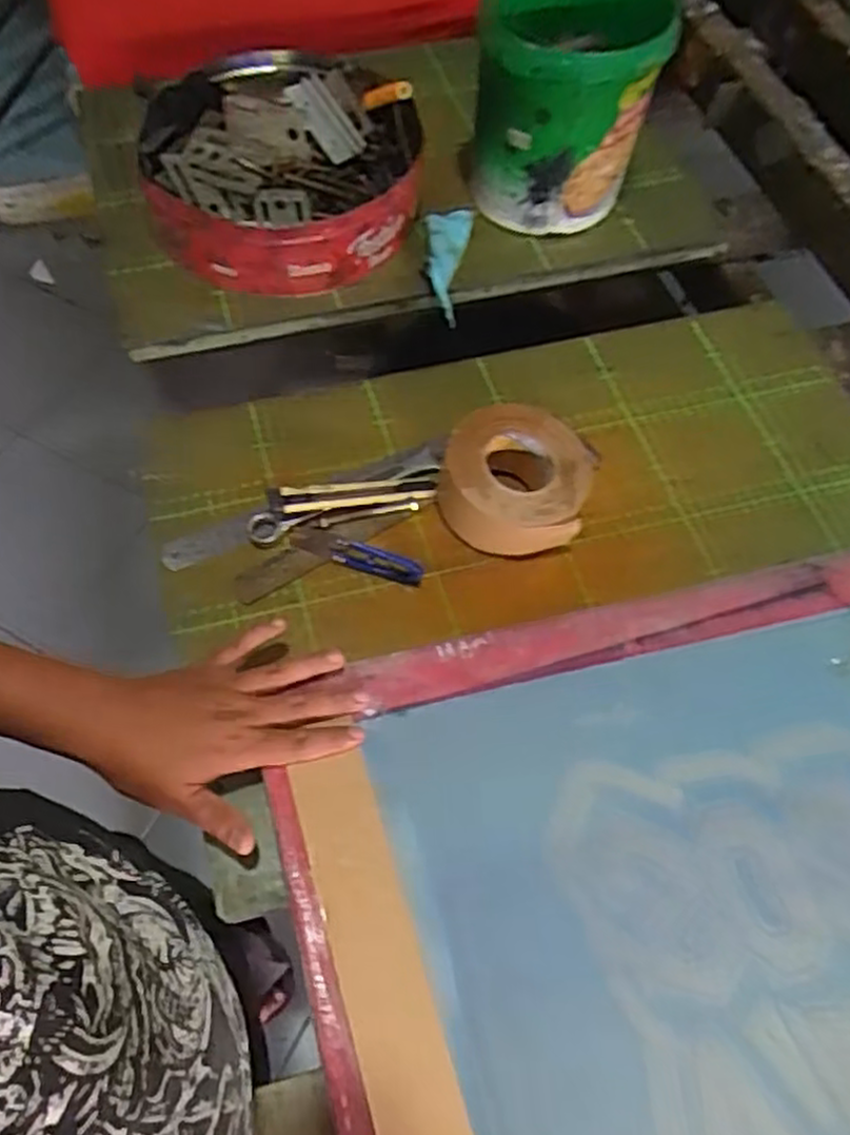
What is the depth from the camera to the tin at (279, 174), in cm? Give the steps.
Edge pixels: (139, 170), (420, 170)
Actual size across the line of sight ≈ 27.0 cm
Apparent size = 420 - 139 = 281 px
Focal length ≈ 780 px
Depth = focal length × actual size / apparent size = 780 × 27.0 / 281 = 74.9 cm
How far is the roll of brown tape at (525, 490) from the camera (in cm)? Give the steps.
Edge pixels: (439, 481), (594, 481)
Actual size across the line of sight ≈ 11.7 cm
Apparent size = 594 - 439 = 155 px
Depth = focal length × actual size / apparent size = 780 × 11.7 / 155 = 58.9 cm
